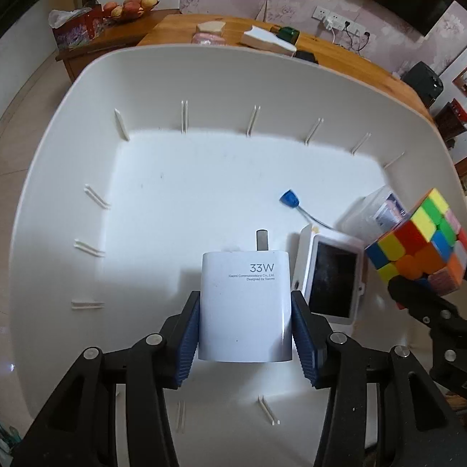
Question: Determine the physical width of the white charger at (244, 287).
Answer: 4.3 cm

Question: Quick one: depth of the white charger at (244, 287)?
Answer: 10.2 cm

